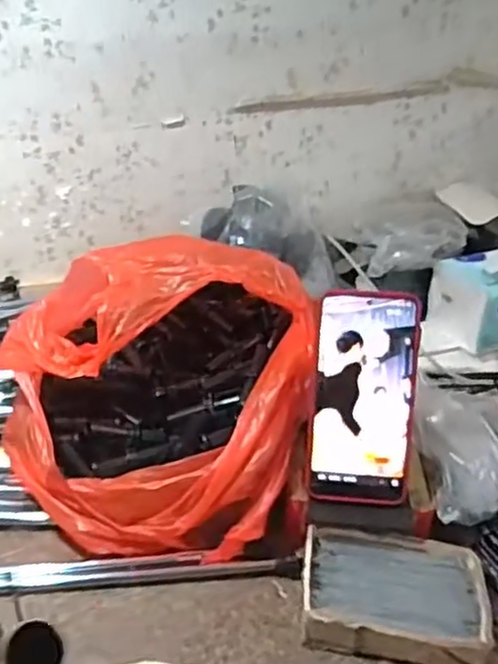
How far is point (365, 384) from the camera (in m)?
0.52
